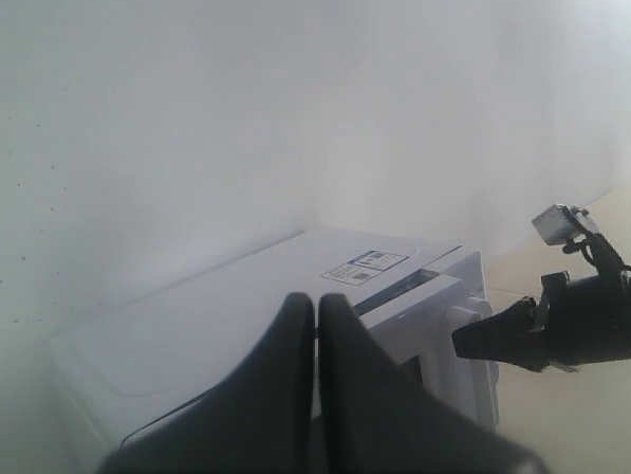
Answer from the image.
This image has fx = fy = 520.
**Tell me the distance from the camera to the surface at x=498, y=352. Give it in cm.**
49.2 cm

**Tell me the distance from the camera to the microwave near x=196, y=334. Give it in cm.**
53.8 cm

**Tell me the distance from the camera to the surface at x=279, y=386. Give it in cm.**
7.6 cm

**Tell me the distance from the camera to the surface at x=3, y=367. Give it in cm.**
59.5 cm

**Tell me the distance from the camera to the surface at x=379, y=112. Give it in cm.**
89.0 cm

